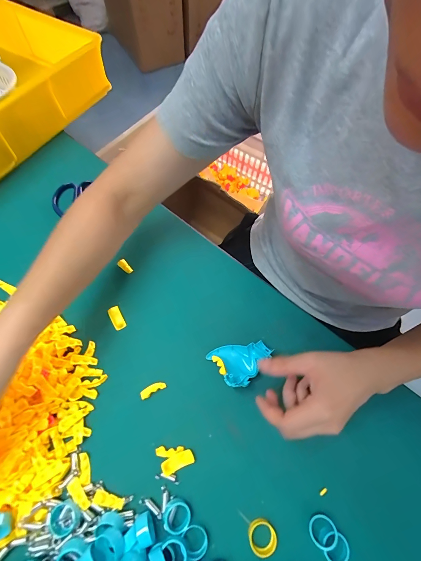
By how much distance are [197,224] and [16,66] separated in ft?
1.992

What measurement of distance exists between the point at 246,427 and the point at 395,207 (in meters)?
0.260

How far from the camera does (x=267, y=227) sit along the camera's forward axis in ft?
1.417

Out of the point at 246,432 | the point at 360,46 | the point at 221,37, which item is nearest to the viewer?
the point at 360,46

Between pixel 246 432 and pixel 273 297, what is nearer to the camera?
pixel 246 432

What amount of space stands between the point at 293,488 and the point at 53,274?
1.087 feet

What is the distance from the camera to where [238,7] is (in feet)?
0.573

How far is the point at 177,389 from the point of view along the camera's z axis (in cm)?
31.2

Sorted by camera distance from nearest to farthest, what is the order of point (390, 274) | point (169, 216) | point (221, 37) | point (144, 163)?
point (221, 37), point (390, 274), point (144, 163), point (169, 216)

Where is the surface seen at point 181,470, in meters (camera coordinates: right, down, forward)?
(-0.031, 0.201, 0.273)

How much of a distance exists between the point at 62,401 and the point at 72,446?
0.157 feet

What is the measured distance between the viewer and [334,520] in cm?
26.4

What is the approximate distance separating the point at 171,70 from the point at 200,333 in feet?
8.353

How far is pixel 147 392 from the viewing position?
30.1 cm

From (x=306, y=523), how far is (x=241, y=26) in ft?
1.429

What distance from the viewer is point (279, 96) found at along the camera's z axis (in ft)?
0.635

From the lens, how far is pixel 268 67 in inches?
7.19

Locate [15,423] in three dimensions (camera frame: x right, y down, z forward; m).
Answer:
(-0.200, 0.146, 0.265)

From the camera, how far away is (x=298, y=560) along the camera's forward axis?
0.828 feet

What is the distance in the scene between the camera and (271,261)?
1.382ft

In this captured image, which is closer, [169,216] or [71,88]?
[169,216]

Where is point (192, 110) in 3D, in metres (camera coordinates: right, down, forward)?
(-0.015, -0.145, 0.219)

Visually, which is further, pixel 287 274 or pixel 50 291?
pixel 287 274
